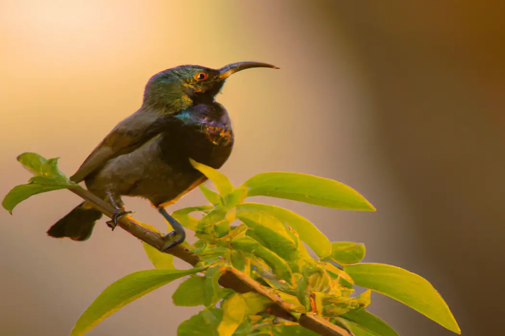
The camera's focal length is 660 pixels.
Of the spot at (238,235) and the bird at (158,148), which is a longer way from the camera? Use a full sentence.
Of the spot at (238,235) and the bird at (158,148), the one farther from the camera is the bird at (158,148).
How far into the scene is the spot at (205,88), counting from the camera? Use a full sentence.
The spot at (205,88) appears at a camera distance of 28.8 centimeters.
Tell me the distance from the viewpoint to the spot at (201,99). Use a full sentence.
Seen from the camera, the spot at (201,99) lies at a depth of 28.6 centimeters.
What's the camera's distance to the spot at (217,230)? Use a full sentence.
Along the camera's viewing axis, the spot at (217,230) is 20.8 centimeters out.
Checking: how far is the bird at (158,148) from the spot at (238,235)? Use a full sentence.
In the real scene, the bird at (158,148) and the spot at (238,235) are separated by 6.9 centimeters, point to point.
